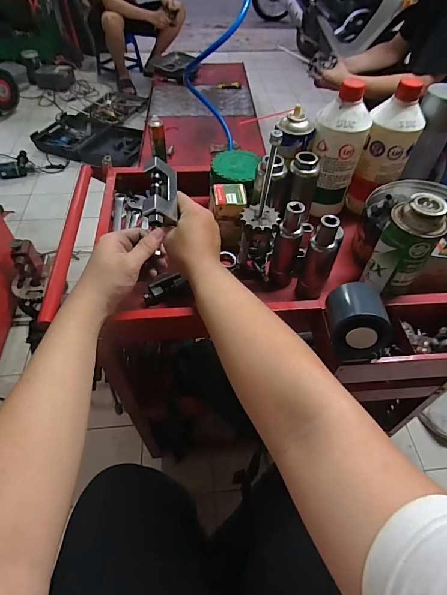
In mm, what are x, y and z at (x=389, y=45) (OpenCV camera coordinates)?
(710, -1080, 1518)

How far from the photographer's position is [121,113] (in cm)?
246.9

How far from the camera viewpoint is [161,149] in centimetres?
160.2

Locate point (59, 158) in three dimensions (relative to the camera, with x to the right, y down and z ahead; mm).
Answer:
(-972, -826, 2102)

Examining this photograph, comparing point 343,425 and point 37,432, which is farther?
point 37,432

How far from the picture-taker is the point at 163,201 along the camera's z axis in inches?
19.89

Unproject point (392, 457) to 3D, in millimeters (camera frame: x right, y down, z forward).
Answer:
(121, 115, 254)

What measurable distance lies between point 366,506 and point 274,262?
0.373 metres

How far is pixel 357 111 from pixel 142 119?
2232mm

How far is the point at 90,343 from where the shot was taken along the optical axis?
405mm

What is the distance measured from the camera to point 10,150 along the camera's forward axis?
7.124 ft

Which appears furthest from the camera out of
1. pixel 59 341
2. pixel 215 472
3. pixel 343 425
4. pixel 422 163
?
pixel 215 472

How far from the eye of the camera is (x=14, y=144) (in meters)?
2.221

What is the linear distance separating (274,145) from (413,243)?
0.205 metres

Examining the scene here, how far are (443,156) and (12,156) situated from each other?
2307 mm

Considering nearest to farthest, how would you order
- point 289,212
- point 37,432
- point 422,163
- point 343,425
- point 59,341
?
point 343,425
point 37,432
point 59,341
point 289,212
point 422,163

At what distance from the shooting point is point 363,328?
0.361 meters

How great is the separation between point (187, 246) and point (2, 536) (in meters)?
0.353

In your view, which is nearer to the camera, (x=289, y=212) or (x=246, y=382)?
(x=246, y=382)

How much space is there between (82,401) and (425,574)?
316 millimetres

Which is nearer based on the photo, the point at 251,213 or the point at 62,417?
the point at 62,417

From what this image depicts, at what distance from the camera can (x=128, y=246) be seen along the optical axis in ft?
1.486

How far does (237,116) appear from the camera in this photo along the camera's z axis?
7.033 feet
